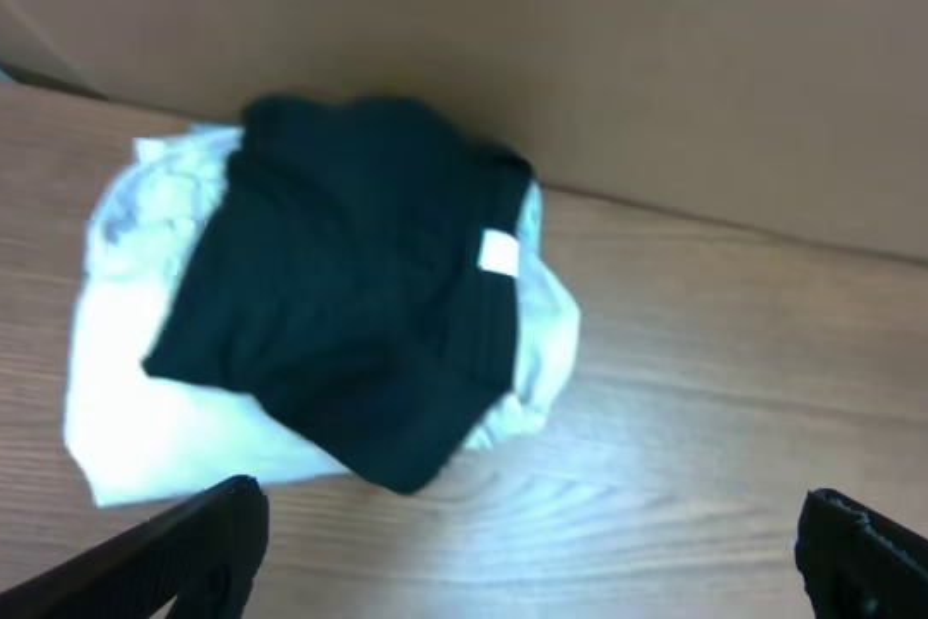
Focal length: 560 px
Measured left/right from the fingertips, the small white label near (497, 260) sits 0.026 m left.
The small white label near (497, 260) lies ahead of the gripper tips, along the gripper axis, by 0.277 m.
The along-axis distance from the fingertips to the black garment near (341, 317) works out to 0.234 m.
From where the picture was taken, the cloth near (162, 435) is about 0.321 m away.
